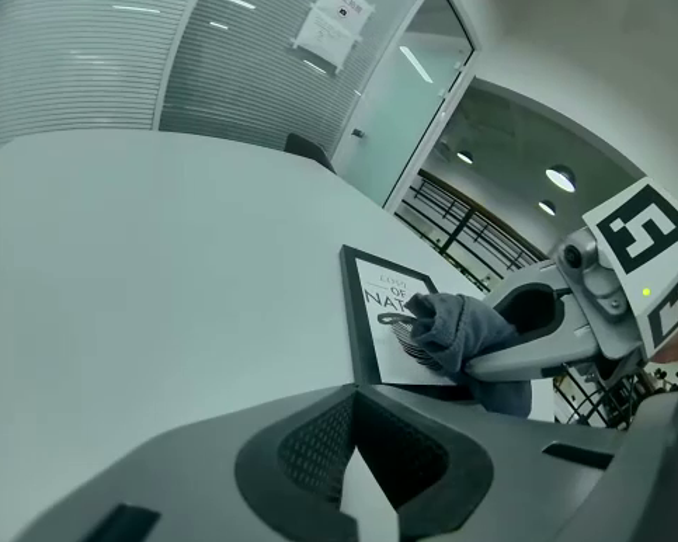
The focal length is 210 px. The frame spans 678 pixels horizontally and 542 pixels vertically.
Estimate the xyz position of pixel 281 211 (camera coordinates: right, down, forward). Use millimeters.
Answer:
(-86, -89, 309)

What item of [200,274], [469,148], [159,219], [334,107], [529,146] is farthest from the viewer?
[469,148]

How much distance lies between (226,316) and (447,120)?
2.797 meters

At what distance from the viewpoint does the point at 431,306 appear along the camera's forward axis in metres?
0.137

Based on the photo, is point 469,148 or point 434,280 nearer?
point 434,280

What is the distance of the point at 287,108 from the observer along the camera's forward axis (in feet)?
3.615

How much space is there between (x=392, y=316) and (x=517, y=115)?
16.325 feet

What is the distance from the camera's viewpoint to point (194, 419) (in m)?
0.081

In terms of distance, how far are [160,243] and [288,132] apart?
136.7 cm

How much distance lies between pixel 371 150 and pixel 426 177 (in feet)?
2.419

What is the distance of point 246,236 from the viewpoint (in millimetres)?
222

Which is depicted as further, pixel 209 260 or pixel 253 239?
pixel 253 239

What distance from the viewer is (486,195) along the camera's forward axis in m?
4.168

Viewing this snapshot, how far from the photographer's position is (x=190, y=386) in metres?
0.092

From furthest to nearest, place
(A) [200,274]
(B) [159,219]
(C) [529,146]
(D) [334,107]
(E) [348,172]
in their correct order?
1. (C) [529,146]
2. (E) [348,172]
3. (D) [334,107]
4. (B) [159,219]
5. (A) [200,274]

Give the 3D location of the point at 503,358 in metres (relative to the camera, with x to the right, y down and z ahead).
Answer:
(0.117, 0.062, 0.120)

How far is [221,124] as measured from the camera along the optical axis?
957 mm

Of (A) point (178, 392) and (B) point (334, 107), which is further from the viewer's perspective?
(B) point (334, 107)

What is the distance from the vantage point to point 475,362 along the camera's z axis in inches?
5.33

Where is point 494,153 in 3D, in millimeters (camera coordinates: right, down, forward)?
(3381, -2658, 3730)

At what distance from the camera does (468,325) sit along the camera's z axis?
0.417 ft

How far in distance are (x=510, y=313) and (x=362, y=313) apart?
135 mm

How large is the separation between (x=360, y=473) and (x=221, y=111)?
141.0cm
